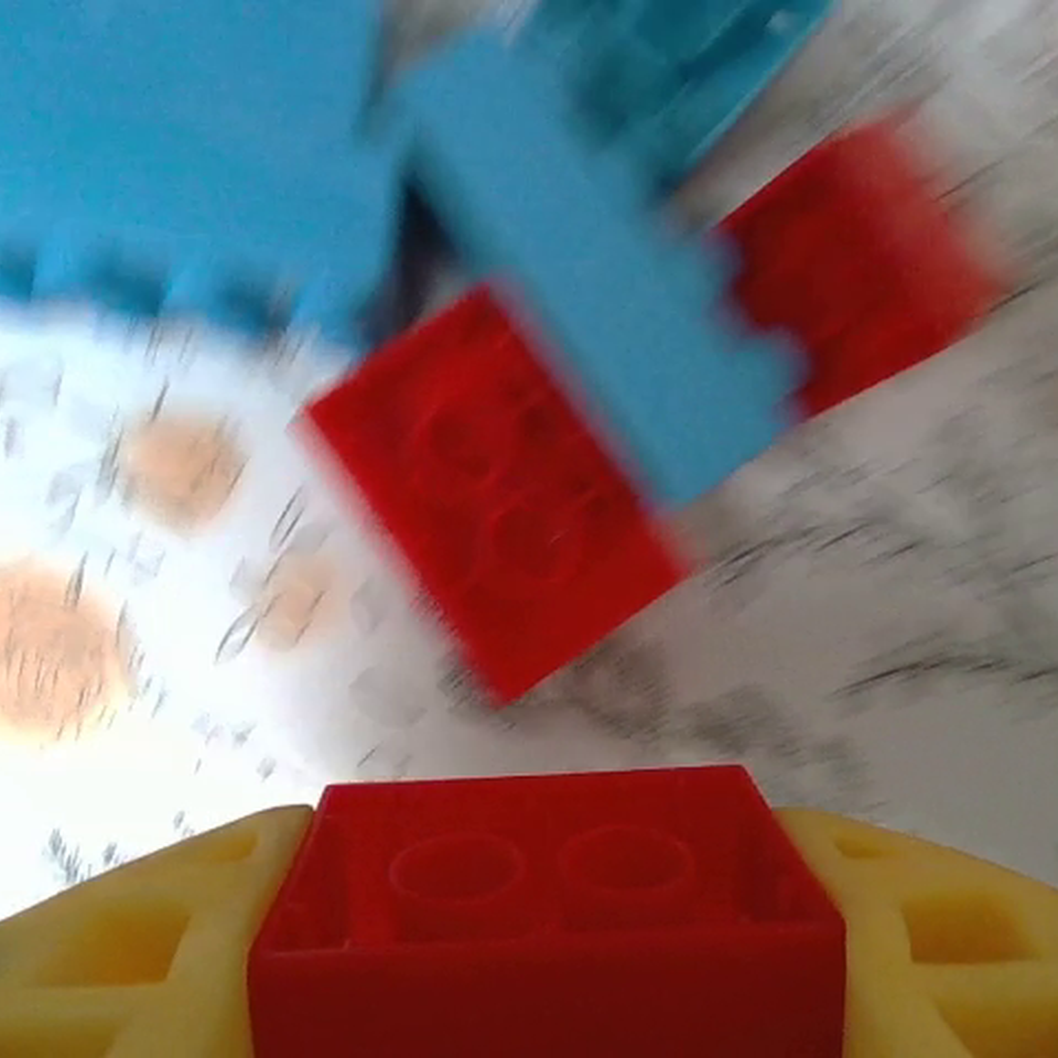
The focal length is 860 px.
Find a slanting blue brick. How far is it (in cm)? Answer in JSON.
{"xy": [684, 391], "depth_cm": 10.8}
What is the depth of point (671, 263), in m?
0.108
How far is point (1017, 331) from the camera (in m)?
0.144
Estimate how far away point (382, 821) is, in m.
0.079
